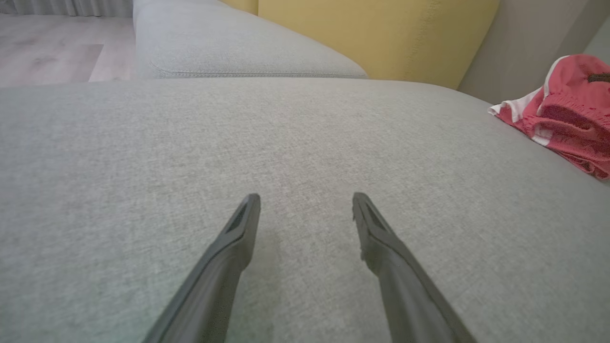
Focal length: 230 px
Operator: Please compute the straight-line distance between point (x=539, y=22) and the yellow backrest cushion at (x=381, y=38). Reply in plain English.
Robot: The distance of point (x=539, y=22) from the yellow backrest cushion at (x=381, y=38) is about 37.4 centimetres.
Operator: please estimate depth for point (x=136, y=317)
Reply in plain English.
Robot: Point (x=136, y=317) appears at a camera distance of 7.5 centimetres.
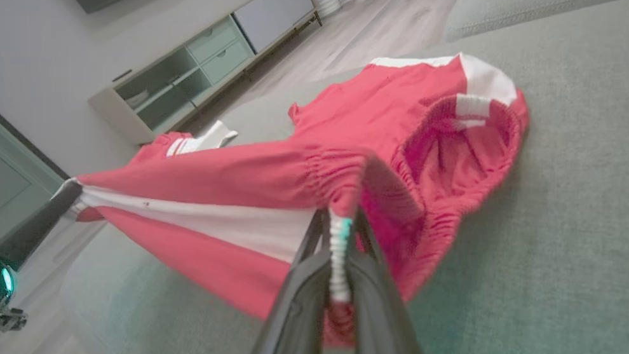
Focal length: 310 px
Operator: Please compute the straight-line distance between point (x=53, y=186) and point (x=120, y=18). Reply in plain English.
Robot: The distance of point (x=53, y=186) from point (x=120, y=18) is about 114.2 centimetres.
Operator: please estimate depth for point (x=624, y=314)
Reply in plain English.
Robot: Point (x=624, y=314) appears at a camera distance of 10.6 centimetres.
